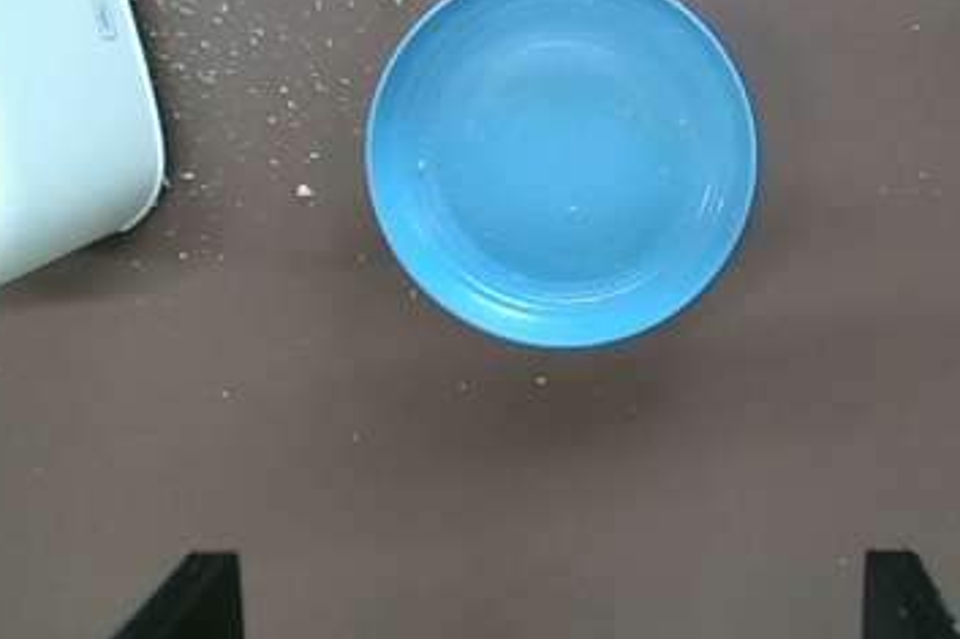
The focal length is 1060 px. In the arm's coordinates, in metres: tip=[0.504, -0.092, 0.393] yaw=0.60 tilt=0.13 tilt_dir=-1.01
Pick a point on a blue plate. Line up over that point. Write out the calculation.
Blue plate: at (564, 161)
Going straight down, the gripper lands at: (606, 133)
Error right in the image ≈ -0.022 m
Error up in the image ≈ -0.015 m
Image right, in the arm's axes = (cos(yaw), sin(yaw)) = (cos(0.60), sin(0.60)) = (0.825, 0.565)
Image up, in the arm's axes = (-sin(yaw), cos(yaw)) = (-0.565, 0.825)
Move = error right · image right + error up · image up = -0.022 · (0.825, 0.565) + (-0.015) · (-0.565, 0.825) = (-0.010, -0.025) m
Goal = tip + move = (0.504, -0.092) + (-0.010, -0.025) = (0.494, -0.117) m
Length of the move = √((-0.010)² + (-0.025)²) = 0.027 m
Already lined up (within 0.02 m)? 0.027 ≥ 0.02, so no
